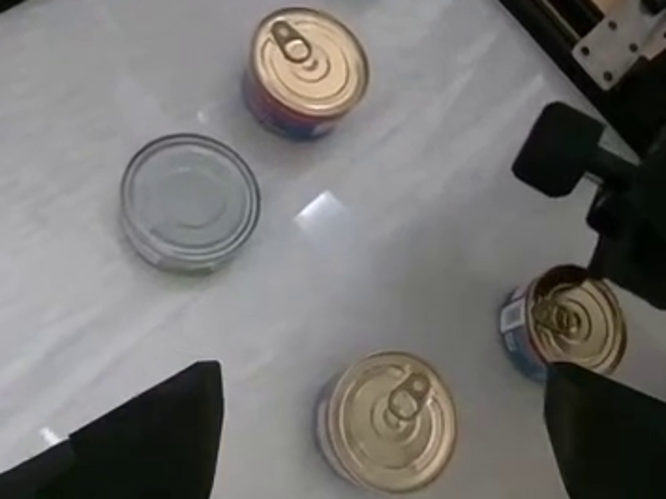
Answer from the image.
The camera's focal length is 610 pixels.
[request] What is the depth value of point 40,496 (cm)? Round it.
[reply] 6 cm
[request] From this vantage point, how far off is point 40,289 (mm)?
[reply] 364 mm
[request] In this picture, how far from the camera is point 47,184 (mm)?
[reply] 386 mm
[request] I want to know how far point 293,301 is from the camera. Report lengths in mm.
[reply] 417 mm
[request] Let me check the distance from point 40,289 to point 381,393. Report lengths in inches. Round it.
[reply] 9 in
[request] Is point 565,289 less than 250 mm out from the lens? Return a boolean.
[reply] false
